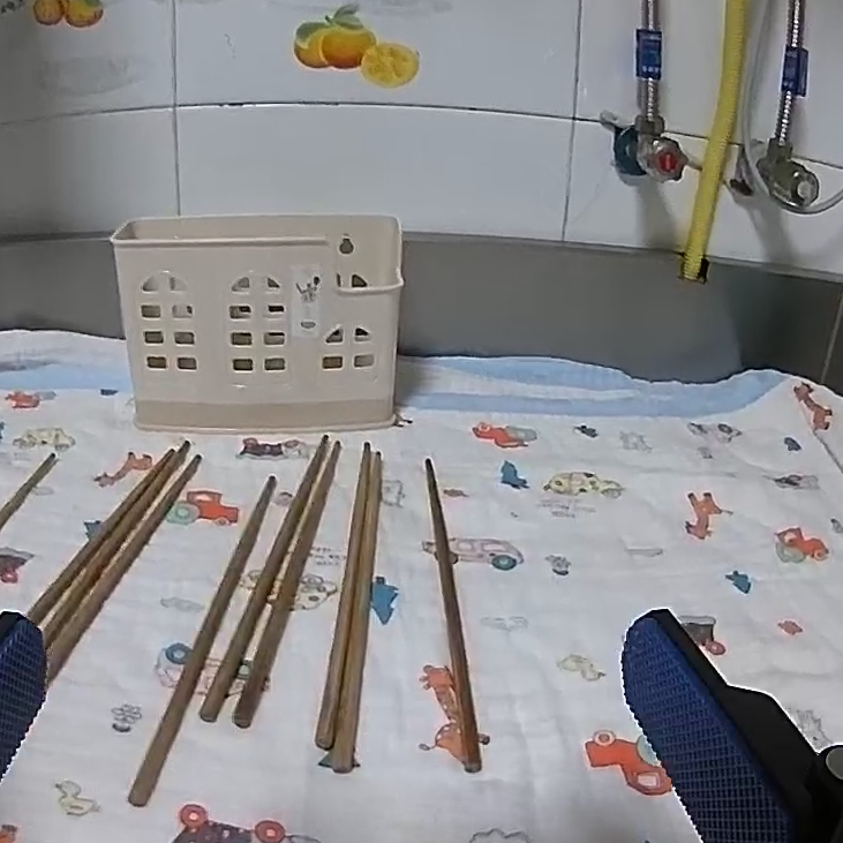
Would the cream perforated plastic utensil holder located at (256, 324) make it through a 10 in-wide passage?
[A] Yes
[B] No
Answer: [A] Yes
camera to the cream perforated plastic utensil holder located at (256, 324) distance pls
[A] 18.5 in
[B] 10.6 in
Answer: [A] 18.5 in
